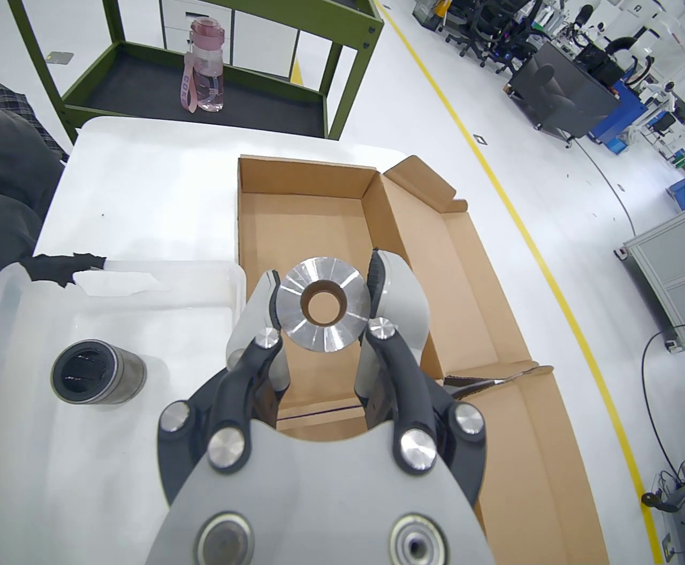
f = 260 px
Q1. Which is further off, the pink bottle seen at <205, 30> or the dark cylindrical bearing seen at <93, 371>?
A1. The pink bottle

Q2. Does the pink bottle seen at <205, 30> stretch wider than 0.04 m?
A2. Yep

